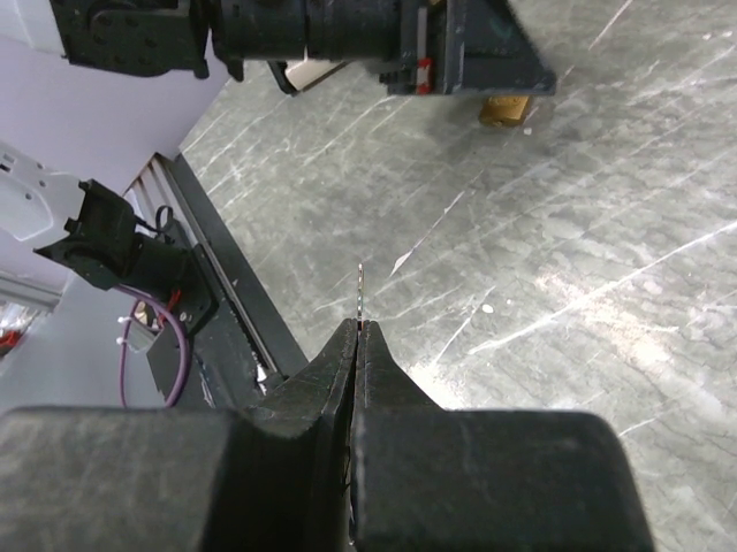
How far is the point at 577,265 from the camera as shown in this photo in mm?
285

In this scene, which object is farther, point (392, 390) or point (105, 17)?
point (105, 17)

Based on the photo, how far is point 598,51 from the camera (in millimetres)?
334

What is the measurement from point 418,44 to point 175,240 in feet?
1.40

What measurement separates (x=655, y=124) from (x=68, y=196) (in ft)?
1.59

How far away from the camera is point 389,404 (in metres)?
0.08

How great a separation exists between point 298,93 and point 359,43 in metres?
0.30

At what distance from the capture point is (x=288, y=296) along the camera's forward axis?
43.0 cm

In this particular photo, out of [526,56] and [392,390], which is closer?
[392,390]

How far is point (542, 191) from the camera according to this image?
1.042 feet

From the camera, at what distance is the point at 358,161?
1.460 feet

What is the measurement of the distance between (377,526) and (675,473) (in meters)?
0.25

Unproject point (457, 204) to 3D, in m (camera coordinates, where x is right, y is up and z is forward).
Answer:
(0.063, 0.055, 0.356)

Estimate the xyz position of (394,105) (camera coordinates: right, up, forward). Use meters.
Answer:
(0.017, 0.166, 0.446)

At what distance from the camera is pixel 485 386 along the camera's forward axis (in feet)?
0.95

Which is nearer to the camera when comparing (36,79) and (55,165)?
(36,79)

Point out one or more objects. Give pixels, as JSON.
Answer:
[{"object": "thin metal blade", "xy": [361, 293]}]

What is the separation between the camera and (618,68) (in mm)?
320
